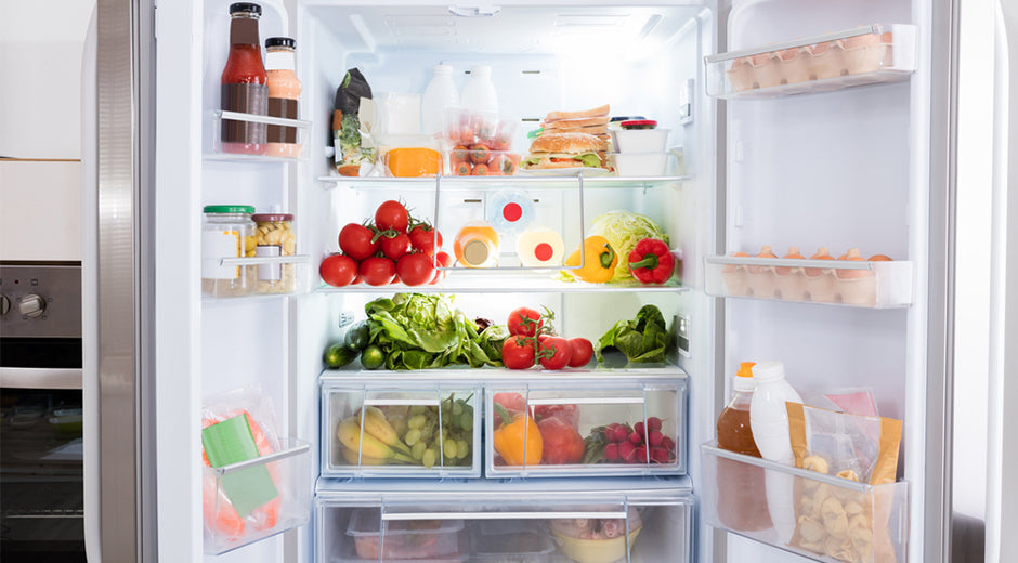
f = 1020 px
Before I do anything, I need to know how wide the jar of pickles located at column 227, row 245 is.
0.08 meters wide.
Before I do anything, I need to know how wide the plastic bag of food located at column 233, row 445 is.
0.11 meters wide.
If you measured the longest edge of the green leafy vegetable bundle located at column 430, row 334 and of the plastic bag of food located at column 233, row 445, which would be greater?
I think the green leafy vegetable bundle.
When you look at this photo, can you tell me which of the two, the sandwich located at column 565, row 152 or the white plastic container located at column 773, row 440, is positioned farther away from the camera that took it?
The sandwich lies farther out.
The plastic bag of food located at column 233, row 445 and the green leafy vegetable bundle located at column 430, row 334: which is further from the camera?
The green leafy vegetable bundle is the farther one.
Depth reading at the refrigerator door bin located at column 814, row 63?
It's roughly 1.49 meters from the lens.
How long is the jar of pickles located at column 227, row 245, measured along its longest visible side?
I make the jar of pickles located at column 227, row 245 about 0.13 meters.
